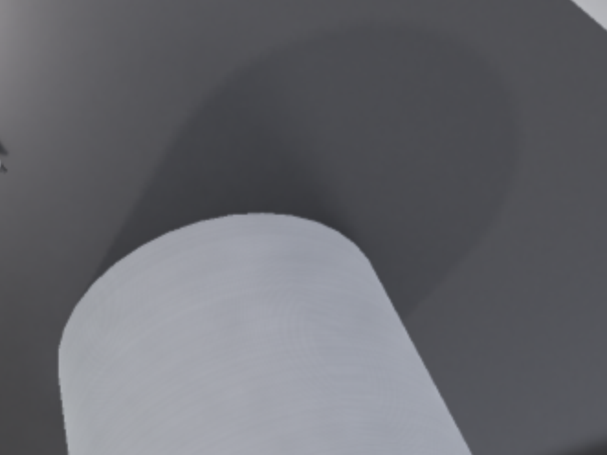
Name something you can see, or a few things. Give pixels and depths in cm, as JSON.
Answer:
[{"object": "mug", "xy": [268, 433], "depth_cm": 17.7}]

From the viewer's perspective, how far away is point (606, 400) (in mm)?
332

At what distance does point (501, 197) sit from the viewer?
0.815 feet

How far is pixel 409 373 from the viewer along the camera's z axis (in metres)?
0.203

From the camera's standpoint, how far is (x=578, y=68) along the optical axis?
0.227 metres

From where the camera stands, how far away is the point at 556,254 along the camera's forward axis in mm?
271

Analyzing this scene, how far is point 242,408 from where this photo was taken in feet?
0.596
